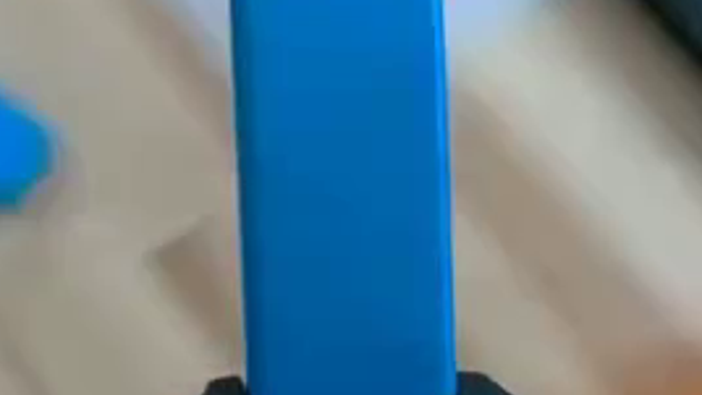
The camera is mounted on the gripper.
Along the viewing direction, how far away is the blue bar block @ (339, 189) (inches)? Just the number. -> 3.8
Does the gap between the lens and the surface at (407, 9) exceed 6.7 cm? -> Yes.
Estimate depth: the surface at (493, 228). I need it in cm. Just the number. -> 27.2
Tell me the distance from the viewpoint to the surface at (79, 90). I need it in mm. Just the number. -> 255
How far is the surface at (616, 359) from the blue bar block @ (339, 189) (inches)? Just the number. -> 7.7
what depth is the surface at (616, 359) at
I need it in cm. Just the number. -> 26.5
